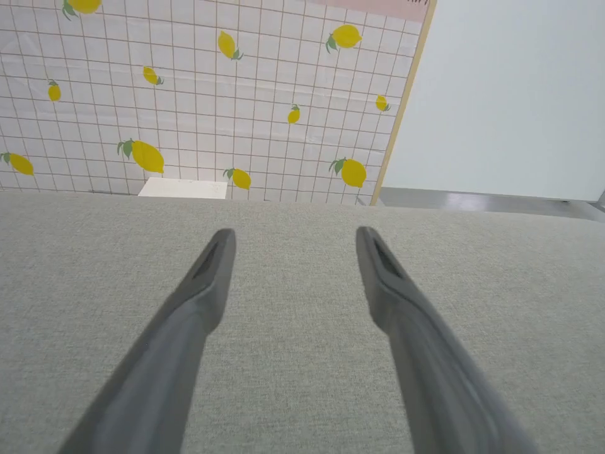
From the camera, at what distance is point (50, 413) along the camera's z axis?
0.158 metres

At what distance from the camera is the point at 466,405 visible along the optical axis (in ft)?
0.183

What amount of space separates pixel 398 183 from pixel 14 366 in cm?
117.9

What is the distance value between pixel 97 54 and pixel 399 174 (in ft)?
3.298

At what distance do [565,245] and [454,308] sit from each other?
0.269m

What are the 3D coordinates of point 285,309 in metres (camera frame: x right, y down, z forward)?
(-0.014, 0.065, 0.242)

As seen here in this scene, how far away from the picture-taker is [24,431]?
148mm

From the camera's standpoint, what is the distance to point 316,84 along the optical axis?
0.779 m

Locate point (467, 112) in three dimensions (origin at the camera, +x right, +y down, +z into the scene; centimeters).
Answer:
(56.7, -39.6, 106.8)

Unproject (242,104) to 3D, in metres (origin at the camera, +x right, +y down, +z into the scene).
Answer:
(-0.156, -0.321, 0.777)

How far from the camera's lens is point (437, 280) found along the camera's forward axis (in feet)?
0.994

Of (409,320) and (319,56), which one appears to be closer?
(409,320)

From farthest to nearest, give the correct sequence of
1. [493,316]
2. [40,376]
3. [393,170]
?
[393,170] → [493,316] → [40,376]

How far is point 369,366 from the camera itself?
21.4cm

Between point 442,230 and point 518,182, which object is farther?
point 518,182

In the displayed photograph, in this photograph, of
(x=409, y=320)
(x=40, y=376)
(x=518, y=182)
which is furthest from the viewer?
(x=518, y=182)

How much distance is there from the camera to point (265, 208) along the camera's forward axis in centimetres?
38.1

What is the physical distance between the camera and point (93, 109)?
72.5 cm

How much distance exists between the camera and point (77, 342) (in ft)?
0.631

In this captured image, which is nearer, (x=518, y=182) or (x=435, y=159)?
(x=435, y=159)

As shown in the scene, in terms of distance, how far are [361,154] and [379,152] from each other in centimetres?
5.6

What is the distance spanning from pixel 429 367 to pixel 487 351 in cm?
22.3

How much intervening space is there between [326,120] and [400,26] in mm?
279
